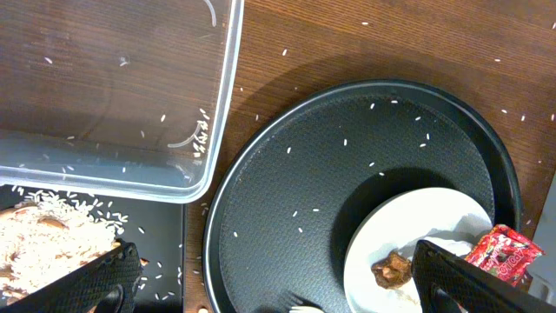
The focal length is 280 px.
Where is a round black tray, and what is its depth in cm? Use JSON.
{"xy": [336, 156], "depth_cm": 29.8}
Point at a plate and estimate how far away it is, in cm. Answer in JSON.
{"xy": [431, 212], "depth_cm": 32.4}
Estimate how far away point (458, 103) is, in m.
0.29
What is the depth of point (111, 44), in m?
0.25
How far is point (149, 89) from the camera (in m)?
0.26
